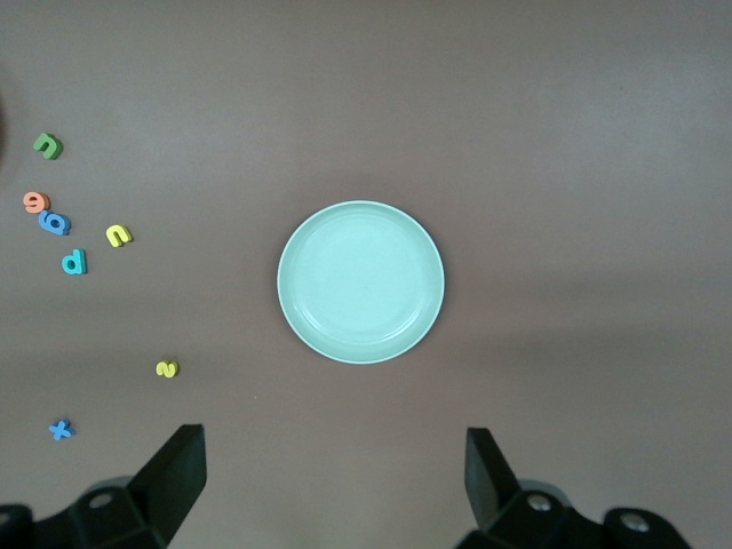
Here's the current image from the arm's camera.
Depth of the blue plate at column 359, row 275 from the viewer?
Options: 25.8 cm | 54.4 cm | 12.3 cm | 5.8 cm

54.4 cm

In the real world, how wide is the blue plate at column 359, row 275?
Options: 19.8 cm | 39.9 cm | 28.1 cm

19.8 cm

